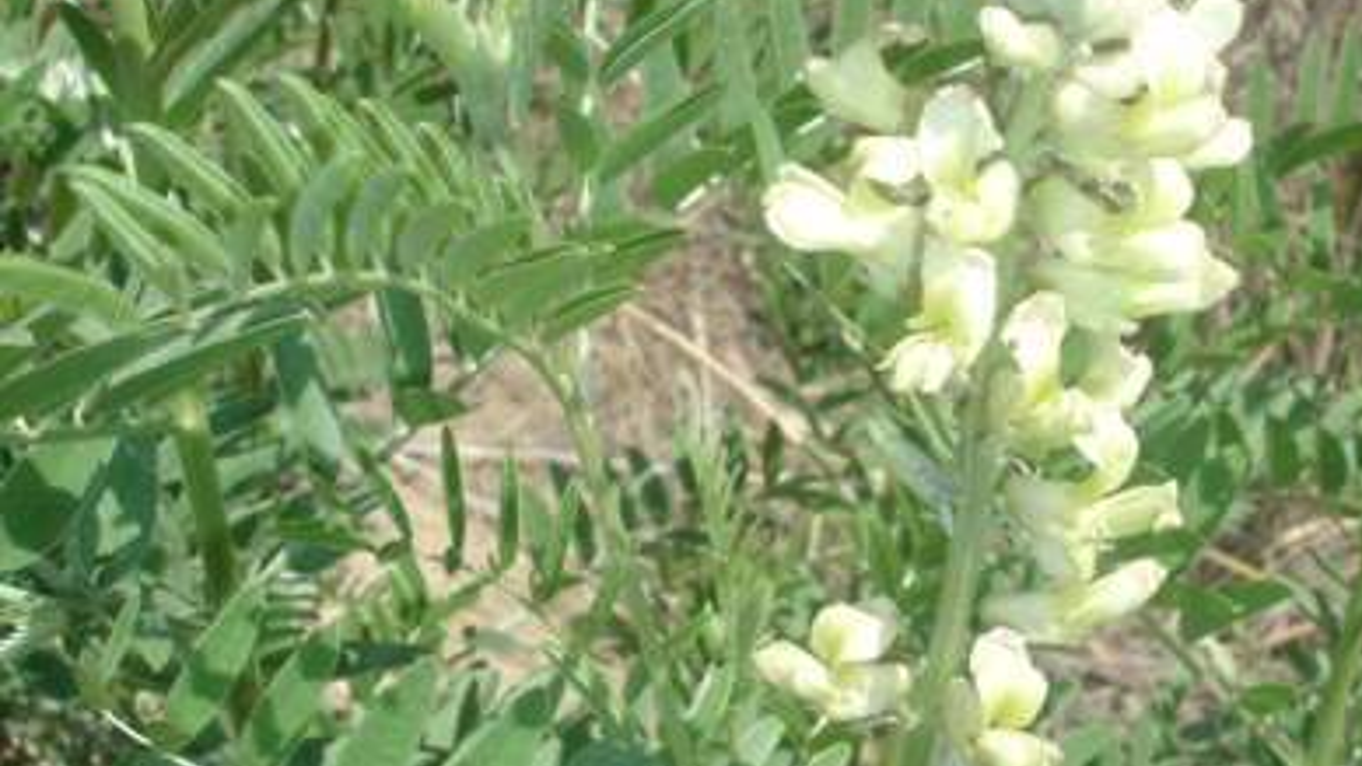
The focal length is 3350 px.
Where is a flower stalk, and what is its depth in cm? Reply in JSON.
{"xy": [1020, 365], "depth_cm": 28.9}
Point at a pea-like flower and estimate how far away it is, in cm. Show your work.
Location: (1129, 250)
Endpoints: (1034, 218), (1234, 278)
Size in pixels = sqrt((1234 - 1034)^2 + (278 - 218)^2) = 209 px
Actual size ≈ 1.8 cm
Depth = focal length * actual size / size in pixels = 3350 * 1.8 / 209 = 28.9 cm
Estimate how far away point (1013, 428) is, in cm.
29.2
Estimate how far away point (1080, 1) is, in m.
0.291
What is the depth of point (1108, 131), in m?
0.294
